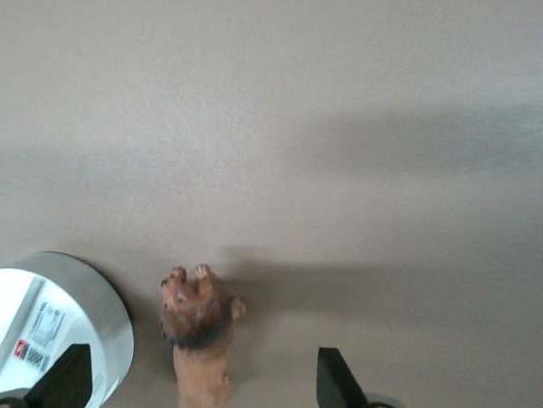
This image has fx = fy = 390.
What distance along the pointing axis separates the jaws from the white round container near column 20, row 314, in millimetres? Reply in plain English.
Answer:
Around 79 mm forward.
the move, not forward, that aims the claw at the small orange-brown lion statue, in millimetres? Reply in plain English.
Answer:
4 mm left and 20 mm up, then it's aligned.
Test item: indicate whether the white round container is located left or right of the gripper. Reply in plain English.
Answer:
Left, that's it.
